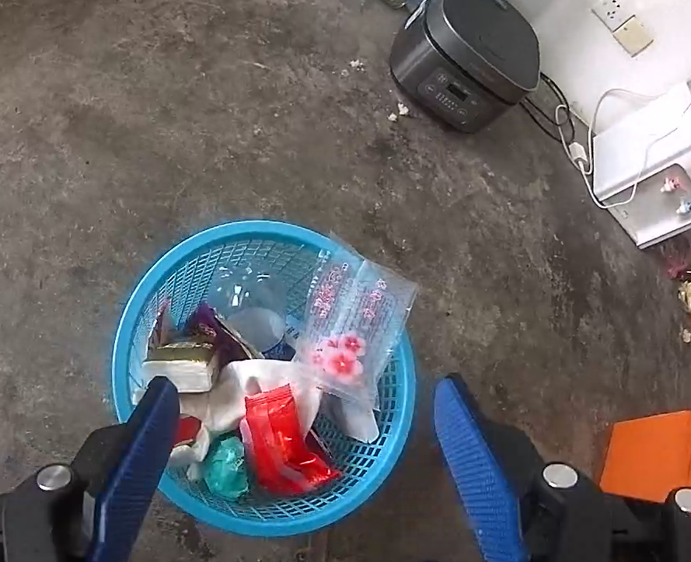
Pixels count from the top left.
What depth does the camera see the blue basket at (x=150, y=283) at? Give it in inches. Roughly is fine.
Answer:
13 inches
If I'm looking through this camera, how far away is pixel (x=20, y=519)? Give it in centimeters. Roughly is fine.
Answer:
6 centimeters
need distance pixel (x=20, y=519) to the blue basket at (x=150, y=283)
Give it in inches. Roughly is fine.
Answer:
11 inches
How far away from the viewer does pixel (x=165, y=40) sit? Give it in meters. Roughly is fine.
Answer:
0.63 meters
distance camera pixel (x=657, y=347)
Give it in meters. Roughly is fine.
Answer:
1.09 meters
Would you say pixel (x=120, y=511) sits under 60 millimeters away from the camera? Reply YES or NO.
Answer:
NO
